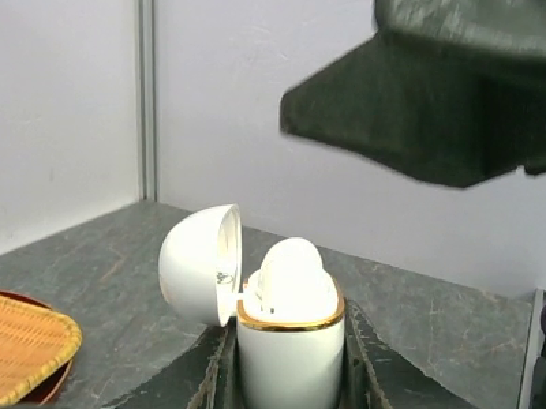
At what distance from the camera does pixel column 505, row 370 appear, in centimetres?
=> About 58.9 cm
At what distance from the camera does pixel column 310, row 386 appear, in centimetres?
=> About 10.2 cm
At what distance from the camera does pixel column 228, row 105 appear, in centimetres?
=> About 95.2 cm
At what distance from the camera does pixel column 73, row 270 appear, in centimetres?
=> About 74.8 cm
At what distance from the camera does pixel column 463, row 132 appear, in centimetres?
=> About 18.4 cm
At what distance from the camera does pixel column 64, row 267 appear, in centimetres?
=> About 75.5 cm
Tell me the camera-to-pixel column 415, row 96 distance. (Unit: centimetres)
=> About 17.7 cm
